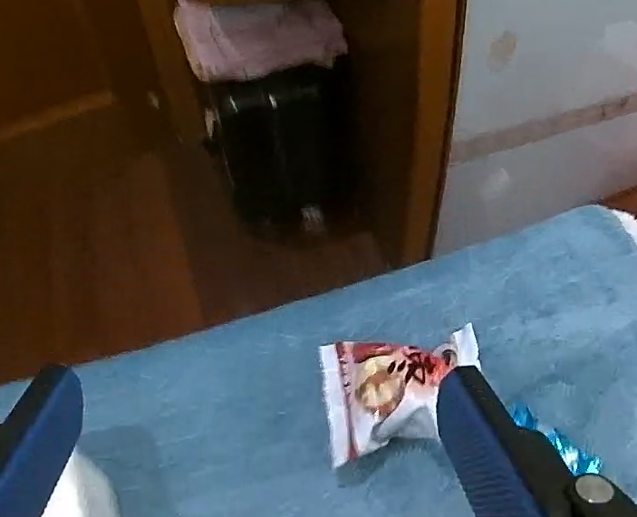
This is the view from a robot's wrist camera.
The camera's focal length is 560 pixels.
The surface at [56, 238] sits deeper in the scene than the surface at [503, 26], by 585 millimetres.
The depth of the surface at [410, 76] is 774 millimetres.
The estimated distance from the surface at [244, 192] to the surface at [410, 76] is 500 millimetres.
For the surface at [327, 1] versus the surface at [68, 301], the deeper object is the surface at [68, 301].
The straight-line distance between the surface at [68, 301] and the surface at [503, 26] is 1077 millimetres.
